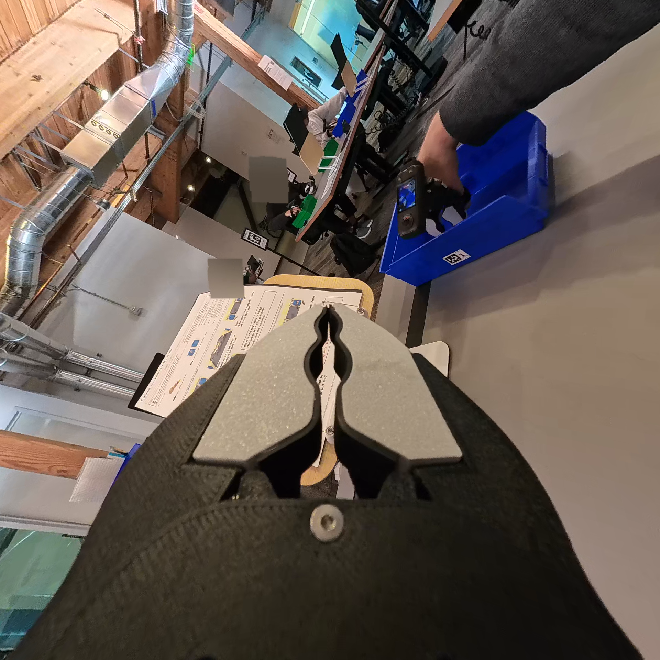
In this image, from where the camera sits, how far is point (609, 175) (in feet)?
1.22

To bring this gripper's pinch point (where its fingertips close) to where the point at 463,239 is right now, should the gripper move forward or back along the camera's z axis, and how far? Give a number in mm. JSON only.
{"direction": "forward", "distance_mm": 331}

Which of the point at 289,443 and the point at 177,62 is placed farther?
the point at 177,62

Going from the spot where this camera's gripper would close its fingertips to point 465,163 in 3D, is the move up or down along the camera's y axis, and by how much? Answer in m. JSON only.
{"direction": "up", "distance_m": 0.323}

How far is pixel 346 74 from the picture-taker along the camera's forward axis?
2910mm

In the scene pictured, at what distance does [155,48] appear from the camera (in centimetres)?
376.0

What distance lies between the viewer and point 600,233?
1.161ft

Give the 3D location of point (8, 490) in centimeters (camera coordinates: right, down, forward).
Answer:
(-313.0, 155.7, 269.5)

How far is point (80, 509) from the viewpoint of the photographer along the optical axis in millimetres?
2899

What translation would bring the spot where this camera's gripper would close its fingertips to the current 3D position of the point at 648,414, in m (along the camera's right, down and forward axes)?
(0.294, 0.088, 0.113)

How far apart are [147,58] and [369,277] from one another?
441.2 cm

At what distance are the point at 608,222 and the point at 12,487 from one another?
4505mm

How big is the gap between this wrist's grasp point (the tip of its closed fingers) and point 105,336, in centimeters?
474.4

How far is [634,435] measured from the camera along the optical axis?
10.17 inches

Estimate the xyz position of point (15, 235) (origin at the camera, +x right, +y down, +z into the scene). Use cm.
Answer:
(-268.3, -80.1, 236.1)

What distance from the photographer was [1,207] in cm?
295.2

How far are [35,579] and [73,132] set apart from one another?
17.160 ft

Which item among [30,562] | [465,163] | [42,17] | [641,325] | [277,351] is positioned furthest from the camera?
[30,562]

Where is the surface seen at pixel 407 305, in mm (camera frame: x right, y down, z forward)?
(182, -57, 649)

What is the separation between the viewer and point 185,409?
7.4cm

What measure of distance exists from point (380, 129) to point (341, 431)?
4.95 m

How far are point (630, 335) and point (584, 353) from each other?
0.04 m

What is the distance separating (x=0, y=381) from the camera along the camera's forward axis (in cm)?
289.0

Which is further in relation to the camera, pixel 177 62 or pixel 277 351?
pixel 177 62

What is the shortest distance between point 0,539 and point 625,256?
17.235 feet

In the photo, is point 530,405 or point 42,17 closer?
point 530,405

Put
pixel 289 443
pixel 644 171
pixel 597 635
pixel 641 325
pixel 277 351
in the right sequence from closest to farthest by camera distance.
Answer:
pixel 597 635
pixel 289 443
pixel 277 351
pixel 641 325
pixel 644 171
